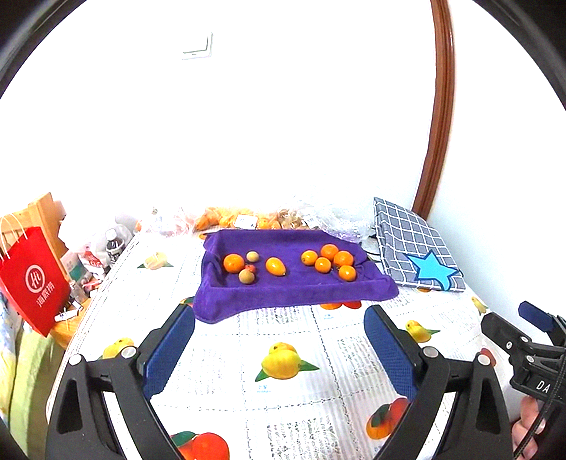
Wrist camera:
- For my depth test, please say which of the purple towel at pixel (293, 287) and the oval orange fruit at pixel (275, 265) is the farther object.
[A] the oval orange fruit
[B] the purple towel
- A
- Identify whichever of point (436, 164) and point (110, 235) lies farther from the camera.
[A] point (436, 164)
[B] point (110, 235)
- A
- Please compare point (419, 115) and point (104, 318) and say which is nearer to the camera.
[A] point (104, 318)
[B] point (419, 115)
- A
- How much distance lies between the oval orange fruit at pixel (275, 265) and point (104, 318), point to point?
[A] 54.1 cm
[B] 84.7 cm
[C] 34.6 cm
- C
